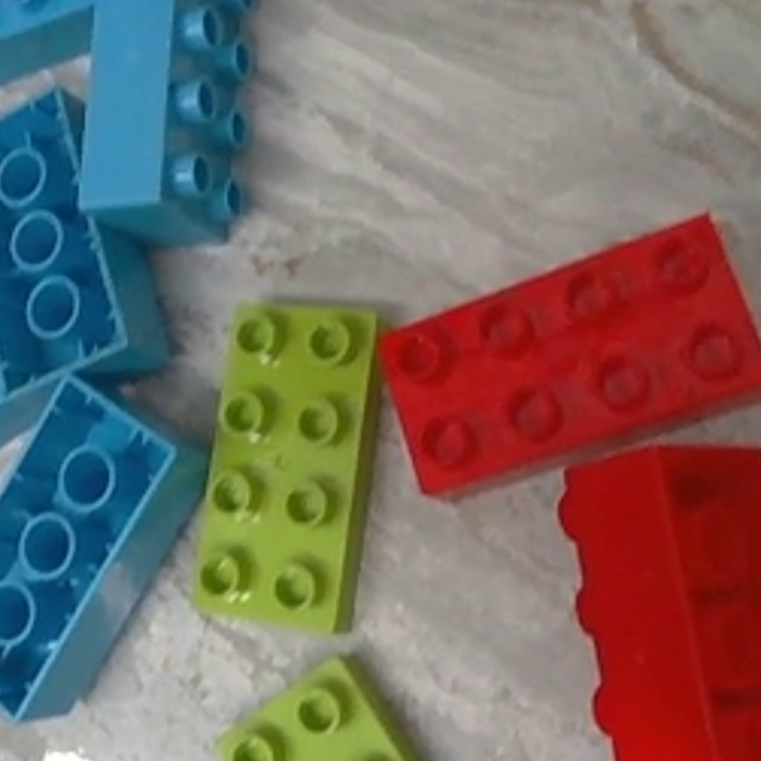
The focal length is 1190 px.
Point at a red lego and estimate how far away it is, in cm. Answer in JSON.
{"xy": [632, 341], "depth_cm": 20.5}
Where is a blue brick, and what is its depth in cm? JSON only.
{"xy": [80, 529], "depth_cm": 23.7}
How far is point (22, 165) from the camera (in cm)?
26.3
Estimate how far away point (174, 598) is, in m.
0.25
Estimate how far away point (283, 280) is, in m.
0.25
